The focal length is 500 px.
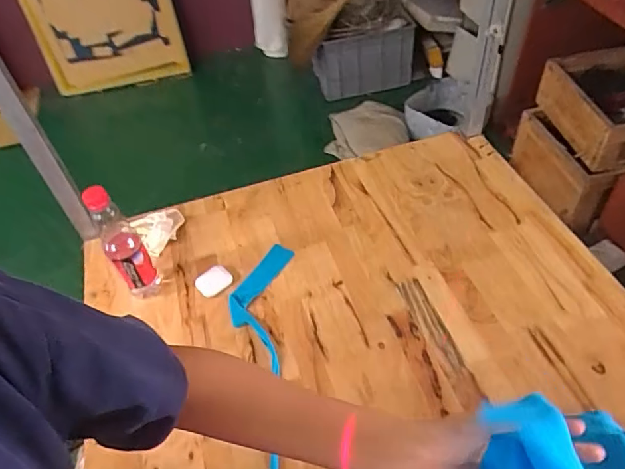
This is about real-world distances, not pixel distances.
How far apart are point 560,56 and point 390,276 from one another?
1651 millimetres

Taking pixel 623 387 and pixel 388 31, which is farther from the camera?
pixel 388 31

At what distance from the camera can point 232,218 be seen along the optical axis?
93.1cm

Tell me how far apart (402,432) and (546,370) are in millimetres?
351

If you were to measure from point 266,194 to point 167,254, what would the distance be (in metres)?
0.21

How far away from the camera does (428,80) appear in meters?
2.66

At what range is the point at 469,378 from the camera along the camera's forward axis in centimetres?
67.5

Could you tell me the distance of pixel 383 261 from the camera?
0.80 m

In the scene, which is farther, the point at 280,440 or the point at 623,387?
the point at 623,387

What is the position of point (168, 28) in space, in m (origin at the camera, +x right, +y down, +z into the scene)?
(-0.749, -1.068, 2.593)

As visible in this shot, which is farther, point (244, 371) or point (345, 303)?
point (345, 303)

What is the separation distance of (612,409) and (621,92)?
5.847 ft

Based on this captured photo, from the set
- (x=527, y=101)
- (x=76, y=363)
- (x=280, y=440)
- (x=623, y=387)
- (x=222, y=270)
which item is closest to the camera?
(x=76, y=363)

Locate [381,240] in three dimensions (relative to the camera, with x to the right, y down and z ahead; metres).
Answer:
(0.117, 0.010, 0.841)

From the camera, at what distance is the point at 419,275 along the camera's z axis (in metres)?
0.78

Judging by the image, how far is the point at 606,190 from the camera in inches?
69.95

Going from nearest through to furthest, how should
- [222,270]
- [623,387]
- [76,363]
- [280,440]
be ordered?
1. [76,363]
2. [280,440]
3. [623,387]
4. [222,270]

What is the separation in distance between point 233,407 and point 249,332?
0.31 m

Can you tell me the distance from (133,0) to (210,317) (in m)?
2.34

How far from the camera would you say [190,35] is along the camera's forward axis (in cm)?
260.3

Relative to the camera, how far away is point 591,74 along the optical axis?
1964 millimetres

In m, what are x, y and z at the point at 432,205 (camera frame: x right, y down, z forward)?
(0.217, -0.052, 0.901)

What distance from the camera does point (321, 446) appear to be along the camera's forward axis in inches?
16.36
